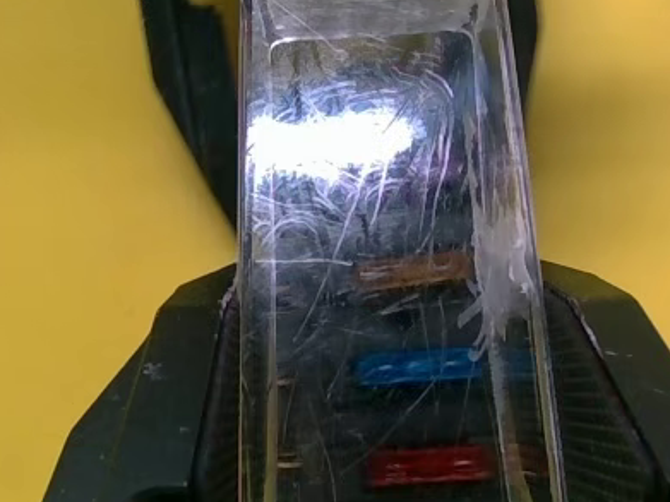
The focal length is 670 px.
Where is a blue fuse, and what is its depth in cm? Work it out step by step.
Position in the image: (391, 369)
Opposite edges: (355, 370), (480, 364)
Apparent span = √((480 - 355)² + (370 - 364)²) = 125 px
Real span ≈ 1.6 cm
Depth = focal length × real span / apparent span = 670 × 1.6 / 125 = 8.6 cm
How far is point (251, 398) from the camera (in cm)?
8.4
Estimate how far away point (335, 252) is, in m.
0.087
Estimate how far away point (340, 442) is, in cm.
8.4
